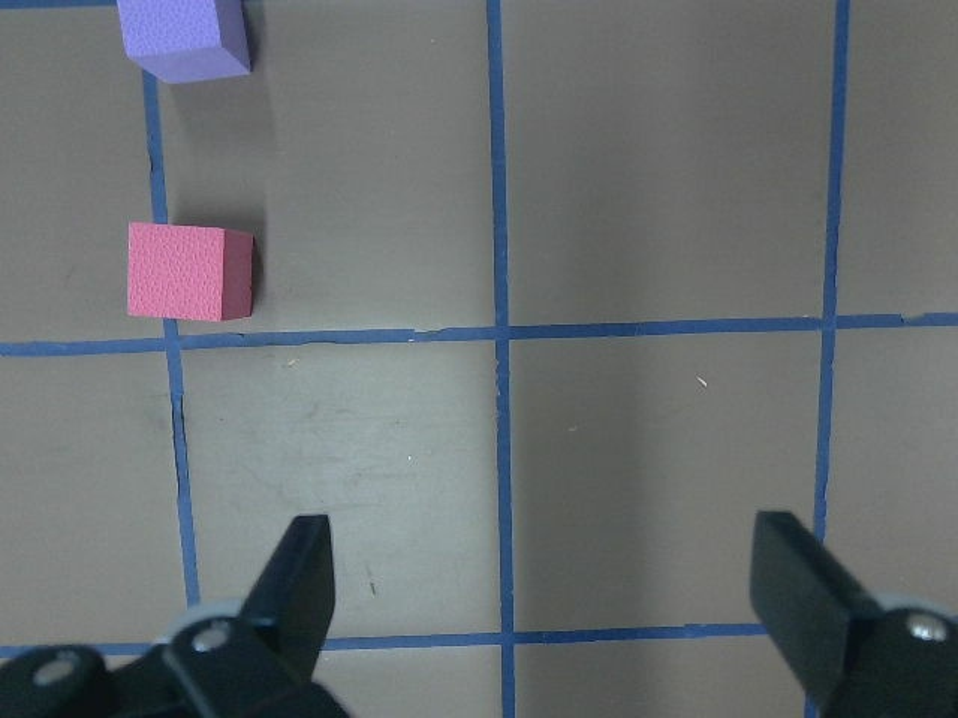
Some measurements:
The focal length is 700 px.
**How far left or right, up or down, and forward or back must the fingertips move to reach the purple block @ (184, 41)? Reply in plain English.**
It needs 20.4cm left, 17.1cm up and 29.9cm forward.

**Are my fingertips within 73cm of the pinkish-red block @ (190, 272)? Write 1 for yes and 0 for no.**
1

